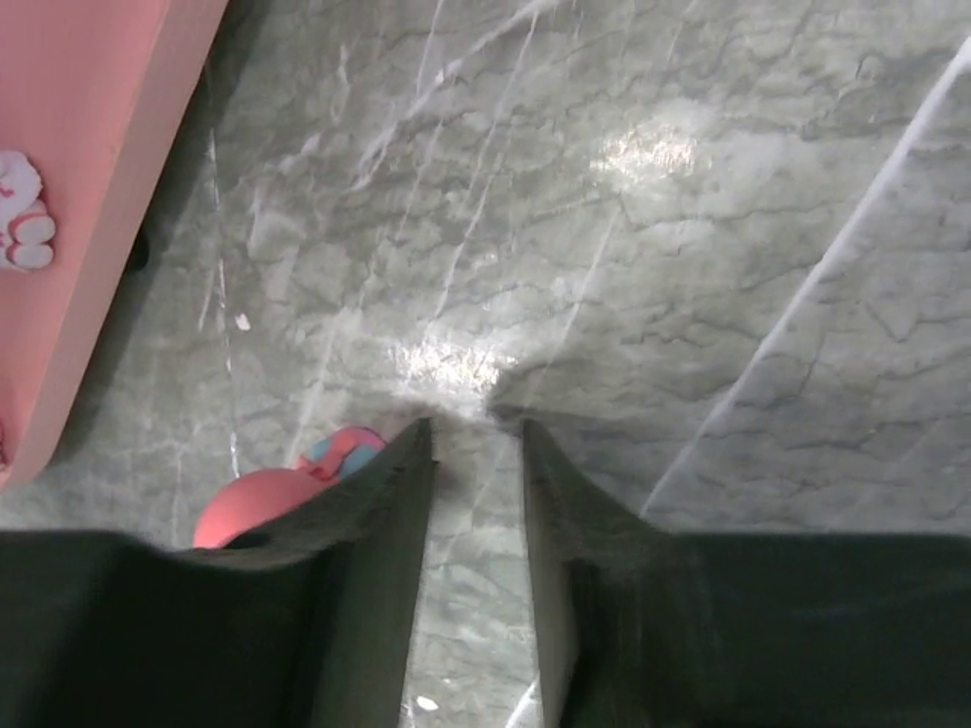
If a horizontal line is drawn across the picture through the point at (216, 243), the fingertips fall below it.
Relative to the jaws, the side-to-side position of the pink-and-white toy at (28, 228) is 0.136m to the left.
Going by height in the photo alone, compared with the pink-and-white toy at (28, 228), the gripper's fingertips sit lower.
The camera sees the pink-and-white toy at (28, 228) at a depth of 0.177m.
